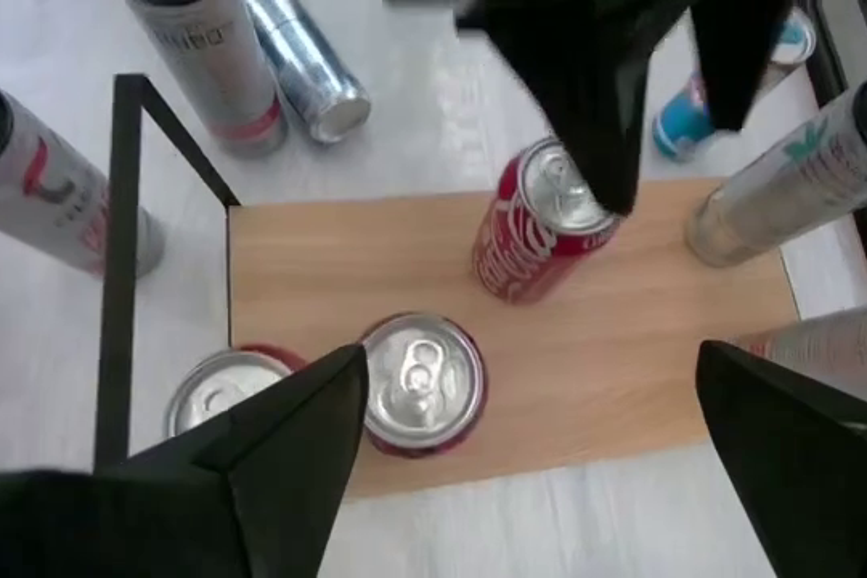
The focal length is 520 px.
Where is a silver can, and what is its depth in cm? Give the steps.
Location: (40, 193)
Endpoints: (7, 233), (56, 135)
Size in pixels = sqrt((56 - 7)^2 + (233 - 135)^2) = 110 px
Physical size: about 5.6 cm
Distance = focal length * physical size / size in pixels = 520 * 5.6 / 110 = 26.5 cm
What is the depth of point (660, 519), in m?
0.380
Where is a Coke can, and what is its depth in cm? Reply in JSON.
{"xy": [546, 225], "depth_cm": 24.6}
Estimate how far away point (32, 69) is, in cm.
39.3
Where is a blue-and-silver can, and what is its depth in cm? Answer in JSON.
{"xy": [683, 127], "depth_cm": 42.2}
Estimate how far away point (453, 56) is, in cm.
45.6
